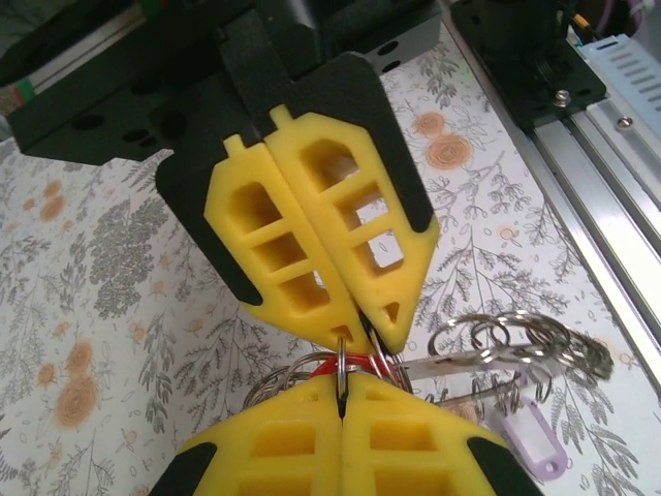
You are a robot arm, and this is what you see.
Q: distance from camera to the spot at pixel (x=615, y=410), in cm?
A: ~22.9 centimeters
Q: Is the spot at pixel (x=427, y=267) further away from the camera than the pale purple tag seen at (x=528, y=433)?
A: Nope
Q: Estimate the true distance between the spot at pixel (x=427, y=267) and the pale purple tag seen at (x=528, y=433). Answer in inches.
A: ~8.0 inches
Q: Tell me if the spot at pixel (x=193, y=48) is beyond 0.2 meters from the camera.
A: Nope
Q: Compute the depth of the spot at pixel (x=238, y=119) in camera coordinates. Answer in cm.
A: ~8.2 centimeters
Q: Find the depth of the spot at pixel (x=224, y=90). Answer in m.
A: ~0.081 meters
